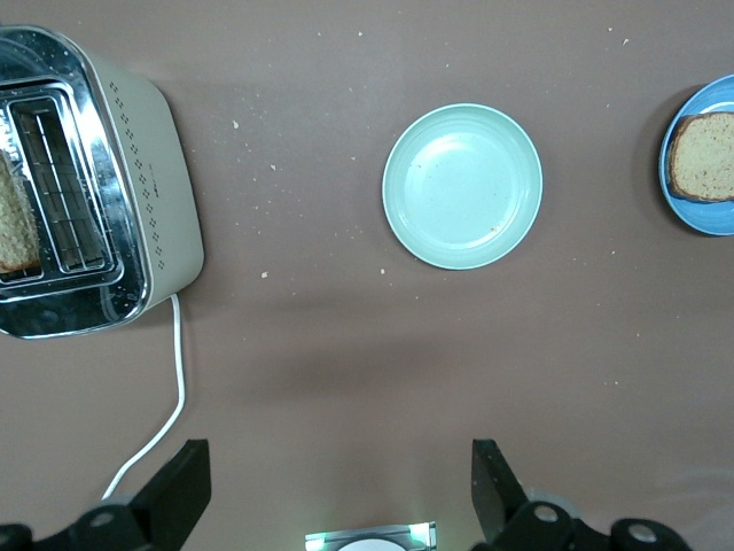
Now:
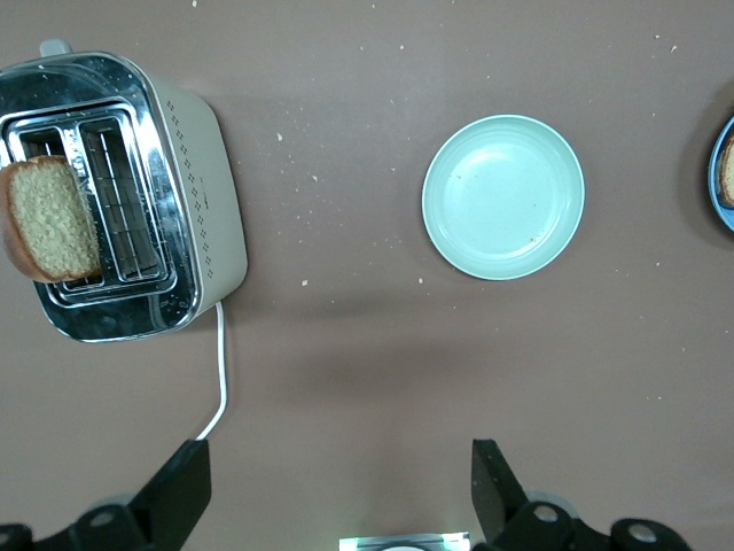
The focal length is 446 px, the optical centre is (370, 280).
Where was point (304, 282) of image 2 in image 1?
[264, 274]
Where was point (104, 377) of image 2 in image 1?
[53, 377]
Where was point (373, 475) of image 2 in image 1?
[338, 469]
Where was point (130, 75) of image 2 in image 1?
[65, 52]
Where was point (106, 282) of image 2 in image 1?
[45, 275]
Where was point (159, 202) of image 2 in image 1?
[103, 189]
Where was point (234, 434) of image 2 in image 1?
[194, 432]
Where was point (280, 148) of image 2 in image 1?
[236, 136]
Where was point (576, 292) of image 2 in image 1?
[536, 280]
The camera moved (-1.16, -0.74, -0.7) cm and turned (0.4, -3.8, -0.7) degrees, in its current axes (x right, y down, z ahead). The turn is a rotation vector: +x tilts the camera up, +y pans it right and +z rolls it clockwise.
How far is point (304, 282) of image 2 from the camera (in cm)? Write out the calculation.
Same point in image 1: (264, 274)
Lens distortion: small
Without the rotation = (264, 274) rotated by (-0.4, 3.8, 0.7) degrees = (295, 276)
Parallax in x = 295 - 304 = -9 px, too small to triangulate
Depth by eye: about 58.3 cm
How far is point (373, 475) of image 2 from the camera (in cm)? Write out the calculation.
Same point in image 1: (338, 469)
Lens distortion: small
Without the rotation = (338, 469) rotated by (-0.4, 3.8, 0.7) degrees = (365, 472)
Parallax in x = 365 - 373 = -8 px, too small to triangulate
Depth by eye: about 64.2 cm
